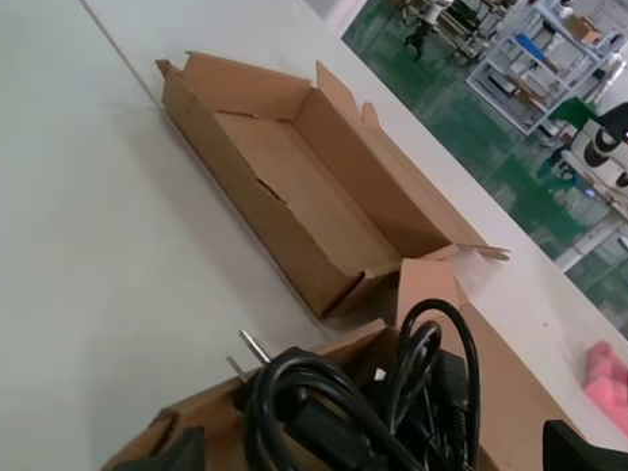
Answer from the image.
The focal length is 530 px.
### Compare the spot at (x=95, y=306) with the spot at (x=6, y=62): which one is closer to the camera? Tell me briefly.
The spot at (x=95, y=306), by the look of it.

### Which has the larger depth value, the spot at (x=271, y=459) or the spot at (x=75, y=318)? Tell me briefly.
I think the spot at (x=75, y=318).

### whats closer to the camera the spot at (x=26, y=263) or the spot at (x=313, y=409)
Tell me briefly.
Looks like the spot at (x=313, y=409).

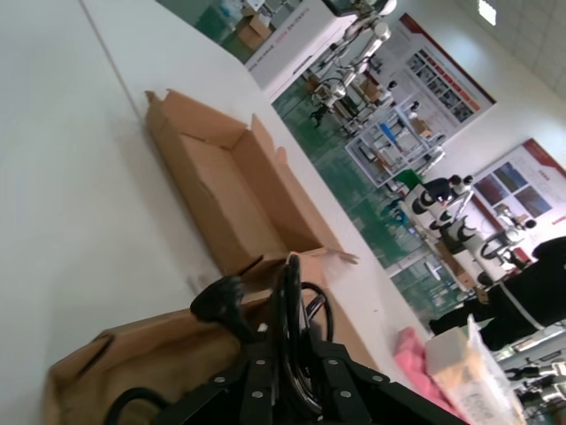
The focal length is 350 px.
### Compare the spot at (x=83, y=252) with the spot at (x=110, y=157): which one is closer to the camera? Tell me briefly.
The spot at (x=83, y=252), by the look of it.

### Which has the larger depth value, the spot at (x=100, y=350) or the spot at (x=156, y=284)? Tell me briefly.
I think the spot at (x=156, y=284).

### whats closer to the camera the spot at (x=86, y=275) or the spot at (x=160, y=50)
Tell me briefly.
Looks like the spot at (x=86, y=275).

